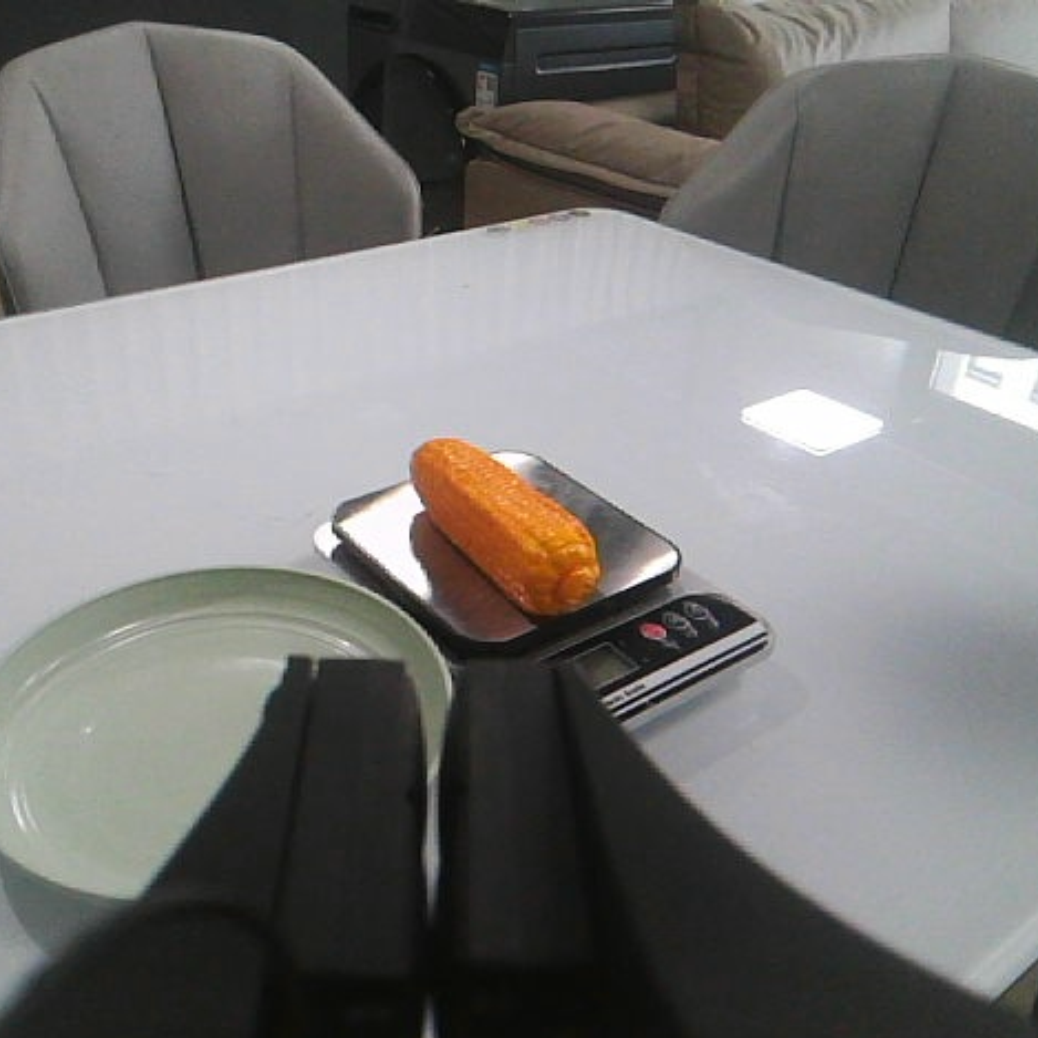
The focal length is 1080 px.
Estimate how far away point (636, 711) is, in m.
0.457
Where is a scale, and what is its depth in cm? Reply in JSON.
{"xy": [658, 636], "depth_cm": 50.1}
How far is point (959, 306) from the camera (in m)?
1.138
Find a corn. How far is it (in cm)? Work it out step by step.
Location: (510, 530)
Endpoints: (469, 557), (536, 490)
Size in the image = sqrt((536 - 469)^2 + (557 - 490)^2) = 95 px
True size ≈ 4.4 cm
Distance from the camera = focal length * true size / size in the image = 1080 * 4.4 / 95 = 50.0 cm
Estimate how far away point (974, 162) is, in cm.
109.7
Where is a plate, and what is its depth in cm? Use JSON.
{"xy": [107, 731], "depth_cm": 45.7}
